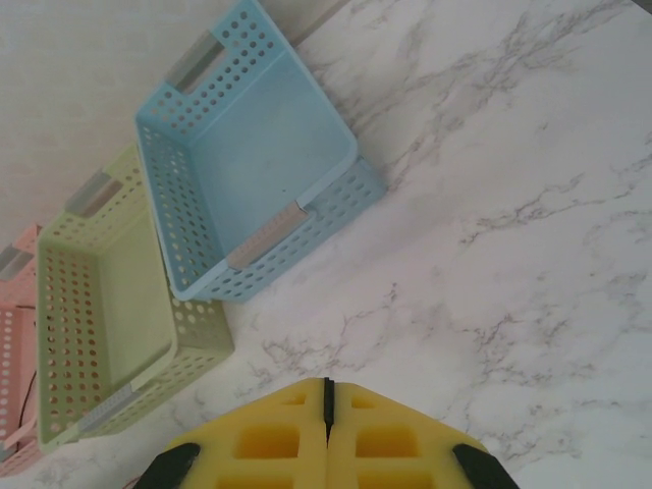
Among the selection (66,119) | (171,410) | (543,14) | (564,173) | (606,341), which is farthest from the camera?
(66,119)

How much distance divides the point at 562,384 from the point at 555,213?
119mm

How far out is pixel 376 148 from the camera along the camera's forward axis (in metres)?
0.393

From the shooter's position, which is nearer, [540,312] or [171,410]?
[540,312]

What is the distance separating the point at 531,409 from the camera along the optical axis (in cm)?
26.4

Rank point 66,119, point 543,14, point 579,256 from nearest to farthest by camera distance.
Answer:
1. point 579,256
2. point 543,14
3. point 66,119

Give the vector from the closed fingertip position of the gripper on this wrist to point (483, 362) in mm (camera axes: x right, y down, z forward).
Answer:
(112, 47, 194)

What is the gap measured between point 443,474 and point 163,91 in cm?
53.0

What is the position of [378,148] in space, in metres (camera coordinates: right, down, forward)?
(0.051, -0.097, 0.391)

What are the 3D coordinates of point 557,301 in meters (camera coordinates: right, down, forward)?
(0.159, 0.037, 0.274)

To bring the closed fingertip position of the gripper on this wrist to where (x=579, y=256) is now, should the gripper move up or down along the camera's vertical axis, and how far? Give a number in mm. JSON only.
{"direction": "up", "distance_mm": 30}

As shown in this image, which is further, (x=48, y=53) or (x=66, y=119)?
(x=66, y=119)

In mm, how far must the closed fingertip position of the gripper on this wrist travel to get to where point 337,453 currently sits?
32

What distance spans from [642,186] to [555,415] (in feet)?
0.534

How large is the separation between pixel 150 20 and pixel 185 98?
8.9 cm

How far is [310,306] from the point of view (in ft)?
1.243

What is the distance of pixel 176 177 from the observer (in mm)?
483

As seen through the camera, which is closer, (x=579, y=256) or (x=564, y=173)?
(x=579, y=256)

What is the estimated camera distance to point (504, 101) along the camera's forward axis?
33.7 centimetres

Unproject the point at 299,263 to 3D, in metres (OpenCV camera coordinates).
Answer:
(-0.027, 0.016, 0.401)

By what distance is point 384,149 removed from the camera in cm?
38.7

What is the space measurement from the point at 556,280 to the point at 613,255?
3.8cm

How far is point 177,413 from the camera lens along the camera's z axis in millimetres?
428

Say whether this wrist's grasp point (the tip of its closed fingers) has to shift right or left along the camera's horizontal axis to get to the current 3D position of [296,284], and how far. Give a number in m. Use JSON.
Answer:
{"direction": "left", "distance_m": 0.029}

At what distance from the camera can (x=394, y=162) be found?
37.7 centimetres

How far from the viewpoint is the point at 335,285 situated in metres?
0.371

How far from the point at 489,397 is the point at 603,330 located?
0.280 feet
